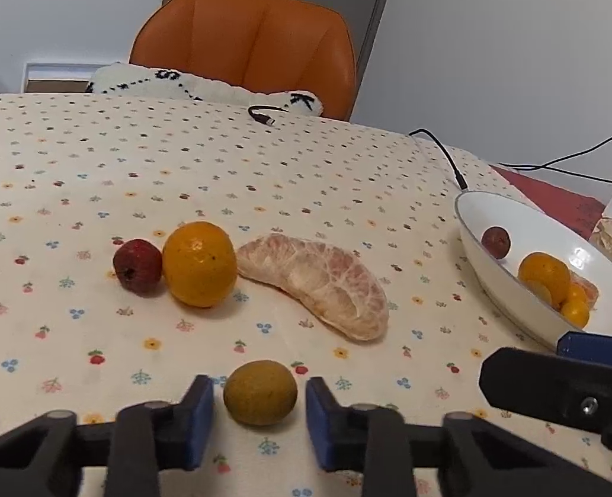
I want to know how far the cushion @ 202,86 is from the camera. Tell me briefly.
Depth: 82.4 cm.
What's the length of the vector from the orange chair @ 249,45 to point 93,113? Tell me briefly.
Approximately 60.6 cm.
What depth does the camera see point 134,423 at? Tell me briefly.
Roughly 8.7 cm.
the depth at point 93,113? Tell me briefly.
Around 39.4 cm.
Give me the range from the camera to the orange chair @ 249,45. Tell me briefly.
Close to 90.4 cm.
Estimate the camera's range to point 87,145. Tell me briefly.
Close to 32.8 cm.
